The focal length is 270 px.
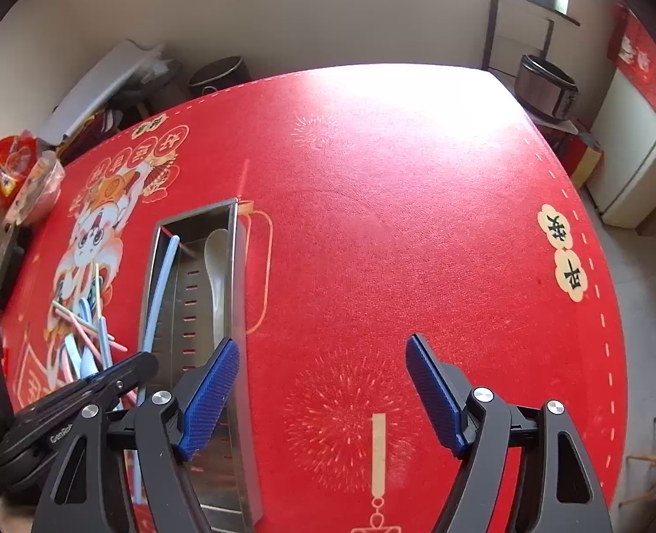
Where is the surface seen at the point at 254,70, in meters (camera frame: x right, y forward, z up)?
(-0.319, 0.951, 0.874)

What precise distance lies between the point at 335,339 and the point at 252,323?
72 millimetres

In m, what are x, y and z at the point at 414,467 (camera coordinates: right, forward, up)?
(0.067, 0.158, -0.151)

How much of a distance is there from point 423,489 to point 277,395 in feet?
0.467

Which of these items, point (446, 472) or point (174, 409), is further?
point (446, 472)

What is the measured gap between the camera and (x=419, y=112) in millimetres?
317

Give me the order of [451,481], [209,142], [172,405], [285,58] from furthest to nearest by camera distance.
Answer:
[285,58]
[209,142]
[451,481]
[172,405]

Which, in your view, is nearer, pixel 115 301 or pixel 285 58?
pixel 115 301

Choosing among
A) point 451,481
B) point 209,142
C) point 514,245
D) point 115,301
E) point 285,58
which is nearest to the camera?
point 451,481

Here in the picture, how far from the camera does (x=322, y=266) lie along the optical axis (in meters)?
0.239

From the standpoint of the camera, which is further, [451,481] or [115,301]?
[115,301]

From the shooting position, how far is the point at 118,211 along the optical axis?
0.324m

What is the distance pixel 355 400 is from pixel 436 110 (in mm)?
369

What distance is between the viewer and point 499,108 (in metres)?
0.312

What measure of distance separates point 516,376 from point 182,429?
0.233 metres

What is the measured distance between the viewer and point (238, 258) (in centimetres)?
22.3

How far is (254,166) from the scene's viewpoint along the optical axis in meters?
0.307

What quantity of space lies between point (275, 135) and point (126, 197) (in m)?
0.254

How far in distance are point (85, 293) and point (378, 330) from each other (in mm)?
386

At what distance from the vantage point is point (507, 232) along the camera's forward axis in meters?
0.228

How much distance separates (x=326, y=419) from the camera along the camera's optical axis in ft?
0.604

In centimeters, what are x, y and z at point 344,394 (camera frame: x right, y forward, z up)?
(1.3, 19.1, -9.7)

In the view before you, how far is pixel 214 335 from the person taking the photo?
0.664ft
